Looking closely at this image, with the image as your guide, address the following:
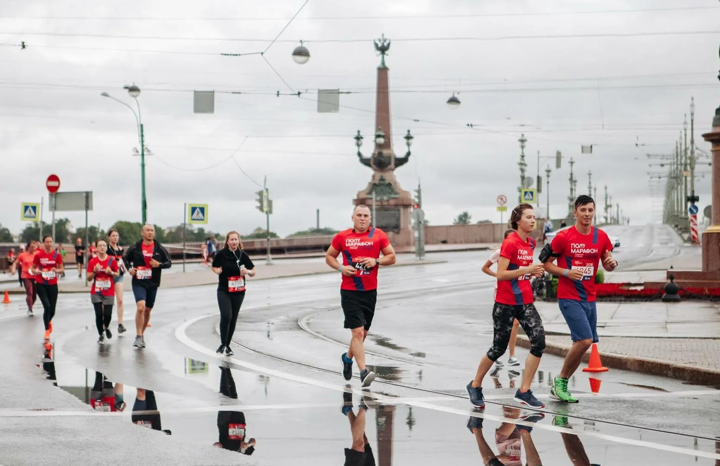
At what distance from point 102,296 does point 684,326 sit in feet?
30.0

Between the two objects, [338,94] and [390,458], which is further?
[338,94]

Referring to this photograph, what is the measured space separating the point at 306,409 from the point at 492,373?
10.8ft

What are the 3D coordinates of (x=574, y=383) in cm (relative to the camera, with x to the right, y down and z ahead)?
(223, 157, 1100)

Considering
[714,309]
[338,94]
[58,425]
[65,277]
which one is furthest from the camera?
[65,277]

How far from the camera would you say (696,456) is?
7.02 metres

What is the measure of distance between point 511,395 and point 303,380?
7.90ft

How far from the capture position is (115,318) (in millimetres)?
21074

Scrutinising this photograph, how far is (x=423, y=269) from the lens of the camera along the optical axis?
141 feet

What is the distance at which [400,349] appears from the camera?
14848mm

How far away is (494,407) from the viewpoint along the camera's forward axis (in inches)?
366

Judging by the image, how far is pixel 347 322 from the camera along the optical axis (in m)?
10.8

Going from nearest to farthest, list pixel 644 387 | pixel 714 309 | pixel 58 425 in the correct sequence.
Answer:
pixel 58 425 → pixel 644 387 → pixel 714 309

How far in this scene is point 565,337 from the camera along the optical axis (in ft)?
50.7

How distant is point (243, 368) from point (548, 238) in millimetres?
37769

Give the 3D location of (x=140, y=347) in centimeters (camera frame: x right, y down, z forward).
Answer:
(-313, 163, 1509)

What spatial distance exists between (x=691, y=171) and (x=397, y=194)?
24260mm

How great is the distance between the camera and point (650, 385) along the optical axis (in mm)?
10922

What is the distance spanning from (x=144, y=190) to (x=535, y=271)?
40446 mm

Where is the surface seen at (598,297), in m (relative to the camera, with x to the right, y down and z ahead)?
(5.11, 1.38, 22.67)

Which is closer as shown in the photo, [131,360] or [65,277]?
[131,360]

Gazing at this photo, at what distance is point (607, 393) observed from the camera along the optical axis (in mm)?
10204

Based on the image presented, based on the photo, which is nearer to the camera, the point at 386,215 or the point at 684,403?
the point at 684,403
